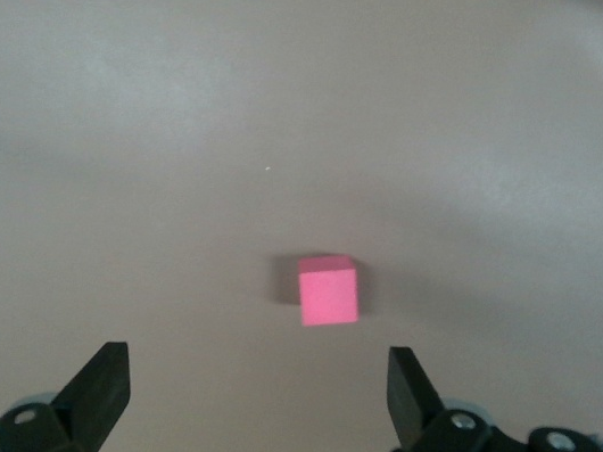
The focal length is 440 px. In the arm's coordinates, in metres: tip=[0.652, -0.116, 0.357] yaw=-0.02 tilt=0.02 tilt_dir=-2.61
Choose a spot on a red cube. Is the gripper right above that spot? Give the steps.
Red cube: at (327, 294)
Spot straight below the gripper: (283, 227)
Offset right in the picture ~ 0.047 m
Offset up in the picture ~ -0.065 m
Picture right, in the arm's axes = (cos(yaw), sin(yaw)) = (cos(-0.02), sin(-0.02)) = (1.000, -0.020)
Picture up, in the arm's axes = (-sin(yaw), cos(yaw)) = (0.020, 1.000)
Move = offset right * picture right + offset up * picture up = 0.047 * (1.000, -0.020) + (-0.065) * (0.020, 1.000) = (0.046, -0.066) m
New position = tip + move = (0.652, -0.116) + (0.046, -0.066) = (0.698, -0.182) m
Distance to move = sqrt(0.046**2 + (-0.066)**2) = 0.080 m
Lined up (within 0.02 m)? 0.080 >= 0.02, so no
